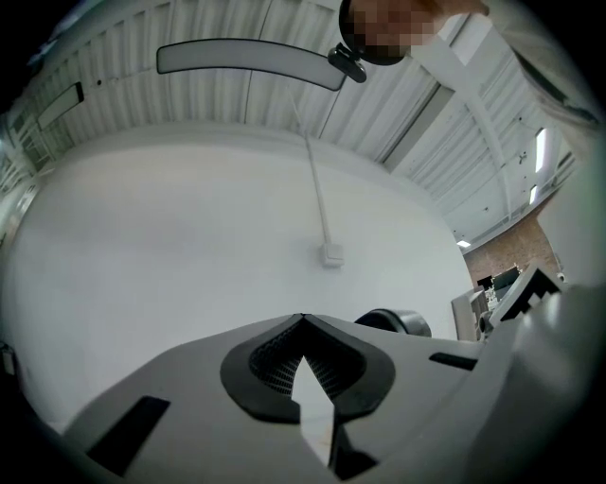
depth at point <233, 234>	50.5 centimetres
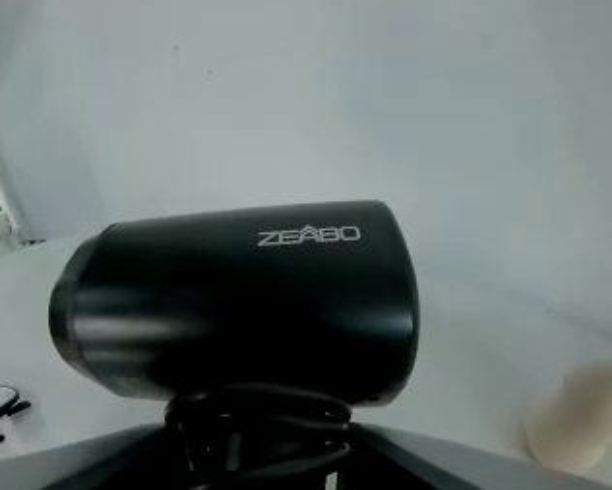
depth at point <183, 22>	38.4 centimetres
